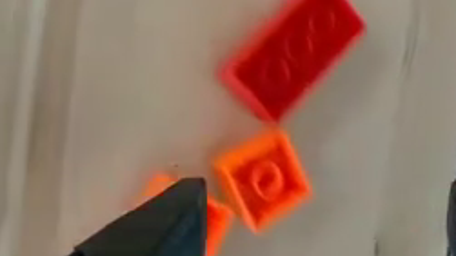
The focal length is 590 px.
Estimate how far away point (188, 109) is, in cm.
25.8
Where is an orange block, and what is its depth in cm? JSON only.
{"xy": [257, 167], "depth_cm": 25.8}
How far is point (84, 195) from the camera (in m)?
0.24
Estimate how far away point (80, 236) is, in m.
0.24
